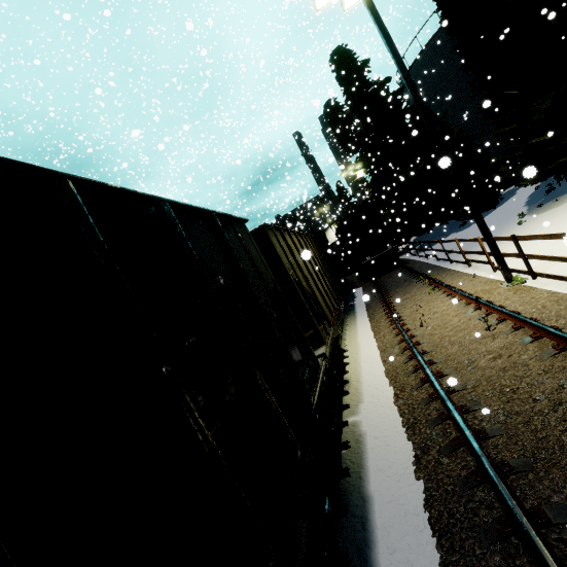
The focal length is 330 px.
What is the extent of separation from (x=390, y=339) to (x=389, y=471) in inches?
225

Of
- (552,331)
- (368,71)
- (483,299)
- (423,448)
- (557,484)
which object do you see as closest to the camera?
(557,484)

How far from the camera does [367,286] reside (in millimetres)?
22856

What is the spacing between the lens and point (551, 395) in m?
4.44

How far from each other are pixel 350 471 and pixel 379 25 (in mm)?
11115

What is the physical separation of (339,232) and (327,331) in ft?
75.0

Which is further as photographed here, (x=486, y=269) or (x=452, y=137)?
(x=452, y=137)

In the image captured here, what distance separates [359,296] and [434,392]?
595 inches

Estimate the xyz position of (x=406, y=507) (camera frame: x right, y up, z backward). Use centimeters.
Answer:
(152, -274, -392)

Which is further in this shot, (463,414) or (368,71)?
(368,71)

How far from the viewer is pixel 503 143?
75.7 ft

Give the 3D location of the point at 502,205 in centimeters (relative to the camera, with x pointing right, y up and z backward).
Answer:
(1327, 464, -2006)

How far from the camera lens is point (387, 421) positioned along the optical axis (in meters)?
5.90

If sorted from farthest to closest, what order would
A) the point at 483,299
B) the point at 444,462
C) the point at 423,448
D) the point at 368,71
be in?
1. the point at 368,71
2. the point at 483,299
3. the point at 423,448
4. the point at 444,462

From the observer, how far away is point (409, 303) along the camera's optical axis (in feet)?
42.3

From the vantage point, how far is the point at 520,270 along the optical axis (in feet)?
32.0

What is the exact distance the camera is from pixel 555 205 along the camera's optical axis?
13551mm

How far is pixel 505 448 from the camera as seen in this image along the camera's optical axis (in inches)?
156

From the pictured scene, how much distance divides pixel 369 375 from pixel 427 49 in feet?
87.7

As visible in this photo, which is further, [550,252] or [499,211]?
[499,211]

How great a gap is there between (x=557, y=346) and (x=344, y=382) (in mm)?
4421

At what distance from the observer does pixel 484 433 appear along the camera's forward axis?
14.0ft

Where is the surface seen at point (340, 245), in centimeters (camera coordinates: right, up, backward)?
(673, 430, -3841)
